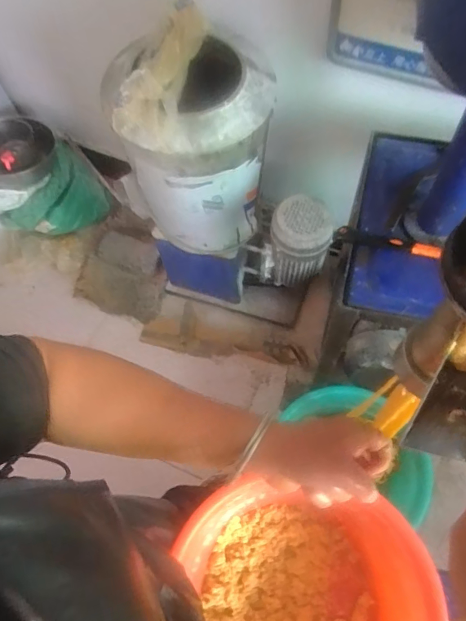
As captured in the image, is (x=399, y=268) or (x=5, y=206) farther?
(x=5, y=206)

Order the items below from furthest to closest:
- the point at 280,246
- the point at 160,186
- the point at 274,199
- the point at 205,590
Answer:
1. the point at 274,199
2. the point at 280,246
3. the point at 160,186
4. the point at 205,590

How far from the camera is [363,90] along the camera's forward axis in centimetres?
106.2

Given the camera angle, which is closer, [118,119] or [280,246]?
[118,119]

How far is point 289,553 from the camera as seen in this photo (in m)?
0.763

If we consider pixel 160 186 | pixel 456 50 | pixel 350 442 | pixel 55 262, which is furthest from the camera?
pixel 55 262

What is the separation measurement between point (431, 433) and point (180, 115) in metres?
0.792

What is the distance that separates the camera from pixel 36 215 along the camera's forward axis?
158.4 cm

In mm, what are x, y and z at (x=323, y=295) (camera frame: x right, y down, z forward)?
(305, -45, 1443)

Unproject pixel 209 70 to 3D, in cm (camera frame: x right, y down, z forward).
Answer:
(-5.5, -58.0, 113.9)

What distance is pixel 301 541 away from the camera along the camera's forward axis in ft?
2.535

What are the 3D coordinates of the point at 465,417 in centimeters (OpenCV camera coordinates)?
(20.6, 9.5, 36.4)

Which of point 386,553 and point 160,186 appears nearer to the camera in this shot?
point 386,553

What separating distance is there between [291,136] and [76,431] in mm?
1134

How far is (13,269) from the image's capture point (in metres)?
1.906

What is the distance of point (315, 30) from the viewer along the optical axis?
106.1cm

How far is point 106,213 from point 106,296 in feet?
1.052

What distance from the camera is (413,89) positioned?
0.996 m

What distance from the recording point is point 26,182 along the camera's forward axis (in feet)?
5.267

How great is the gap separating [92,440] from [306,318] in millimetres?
1178

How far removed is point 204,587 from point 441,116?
110.5 cm

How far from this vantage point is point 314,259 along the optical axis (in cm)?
129.6

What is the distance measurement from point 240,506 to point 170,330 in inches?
33.99
